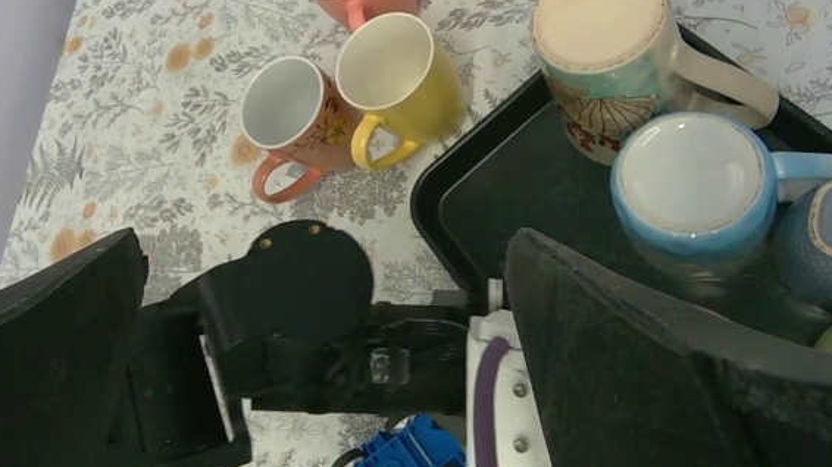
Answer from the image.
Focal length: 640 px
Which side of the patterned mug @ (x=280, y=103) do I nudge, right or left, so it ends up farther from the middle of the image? right
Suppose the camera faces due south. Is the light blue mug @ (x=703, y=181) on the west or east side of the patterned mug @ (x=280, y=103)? west
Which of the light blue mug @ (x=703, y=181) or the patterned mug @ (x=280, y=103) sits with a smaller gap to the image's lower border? the light blue mug
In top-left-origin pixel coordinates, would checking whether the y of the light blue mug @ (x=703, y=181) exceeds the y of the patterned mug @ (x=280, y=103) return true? yes
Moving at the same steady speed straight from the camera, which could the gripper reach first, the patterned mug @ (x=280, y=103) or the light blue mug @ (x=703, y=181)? the light blue mug
